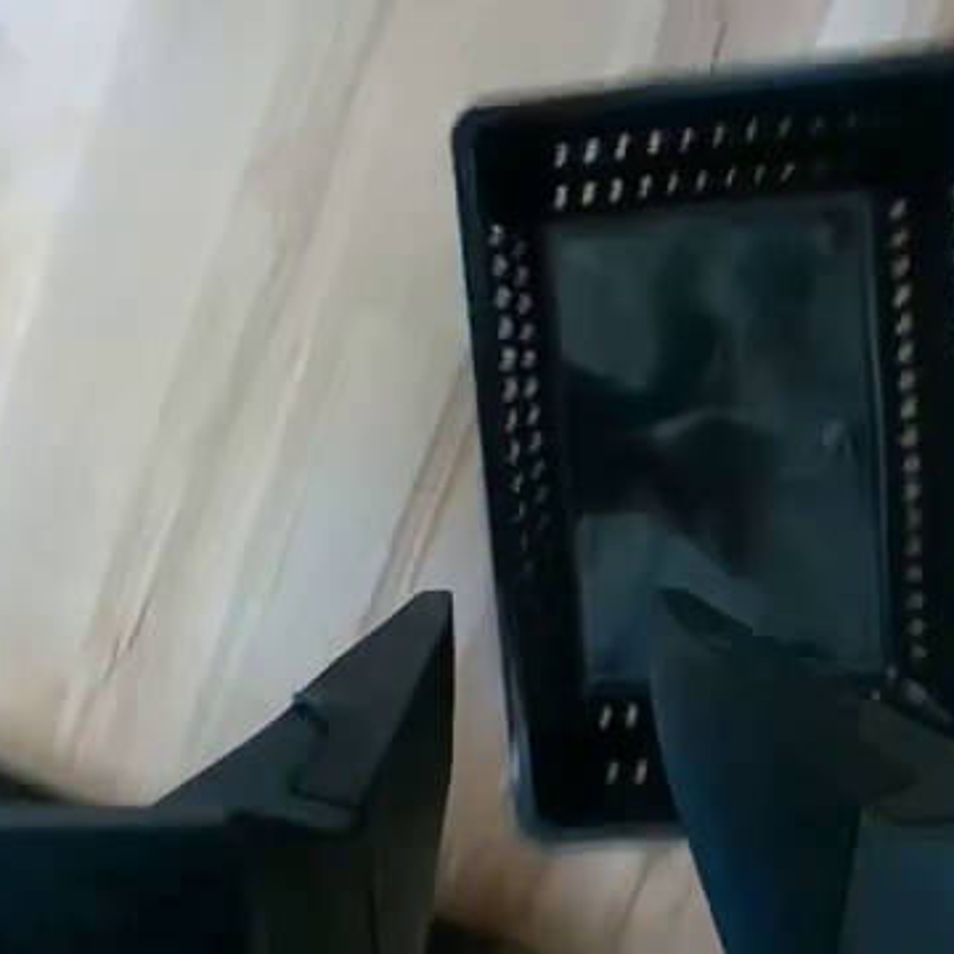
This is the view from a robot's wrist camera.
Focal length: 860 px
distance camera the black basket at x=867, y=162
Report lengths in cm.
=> 20.6 centimeters
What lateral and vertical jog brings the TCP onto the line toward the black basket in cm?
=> 8.2 centimeters right; 5.8 centimeters up
